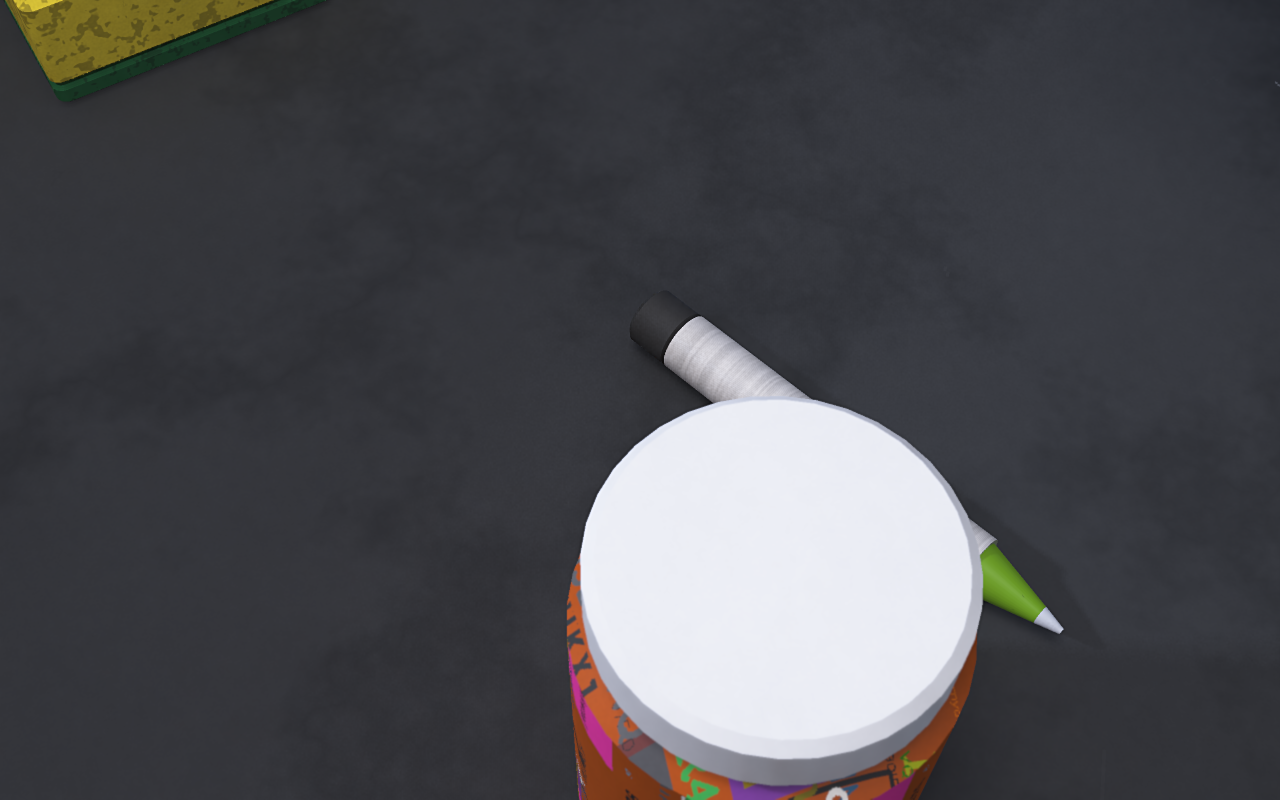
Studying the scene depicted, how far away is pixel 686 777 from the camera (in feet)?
0.753

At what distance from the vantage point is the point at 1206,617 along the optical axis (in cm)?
33.5

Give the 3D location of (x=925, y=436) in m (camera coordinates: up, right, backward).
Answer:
(-0.008, 0.065, -0.358)

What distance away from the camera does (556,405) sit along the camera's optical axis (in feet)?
1.187

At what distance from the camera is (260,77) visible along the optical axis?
0.416m

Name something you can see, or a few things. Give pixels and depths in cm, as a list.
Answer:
- jar (770, 611): 22.4 cm

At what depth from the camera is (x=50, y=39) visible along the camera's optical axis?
392 millimetres

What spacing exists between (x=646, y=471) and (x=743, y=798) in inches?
1.96

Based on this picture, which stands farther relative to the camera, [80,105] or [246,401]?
[80,105]

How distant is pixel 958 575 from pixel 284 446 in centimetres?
18.0

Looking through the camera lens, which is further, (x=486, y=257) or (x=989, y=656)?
(x=486, y=257)

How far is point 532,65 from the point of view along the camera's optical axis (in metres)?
0.419

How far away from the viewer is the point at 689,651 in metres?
0.221

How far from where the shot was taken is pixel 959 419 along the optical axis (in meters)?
0.361

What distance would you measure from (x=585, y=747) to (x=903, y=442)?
73mm

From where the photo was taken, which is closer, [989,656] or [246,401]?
[989,656]

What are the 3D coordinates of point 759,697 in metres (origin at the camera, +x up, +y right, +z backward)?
(-0.041, 0.017, -0.217)
